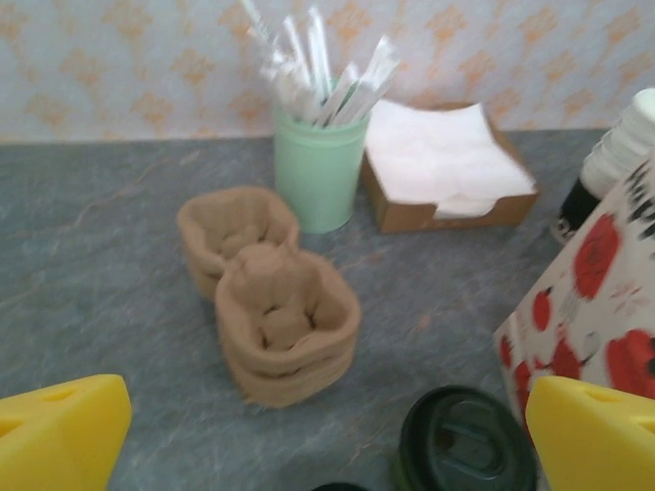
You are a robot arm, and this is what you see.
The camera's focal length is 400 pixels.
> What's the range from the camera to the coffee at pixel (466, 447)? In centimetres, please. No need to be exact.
roughly 26 cm
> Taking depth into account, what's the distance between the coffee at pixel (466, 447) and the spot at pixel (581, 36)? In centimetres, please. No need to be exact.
roughly 65 cm
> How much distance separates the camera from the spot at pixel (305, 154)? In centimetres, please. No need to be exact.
roughly 42 cm
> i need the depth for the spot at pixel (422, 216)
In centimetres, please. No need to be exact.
roughly 50 cm
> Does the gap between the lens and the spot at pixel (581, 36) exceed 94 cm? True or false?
false
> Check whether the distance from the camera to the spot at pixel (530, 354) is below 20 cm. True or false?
false
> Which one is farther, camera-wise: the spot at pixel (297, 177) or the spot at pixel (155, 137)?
the spot at pixel (155, 137)
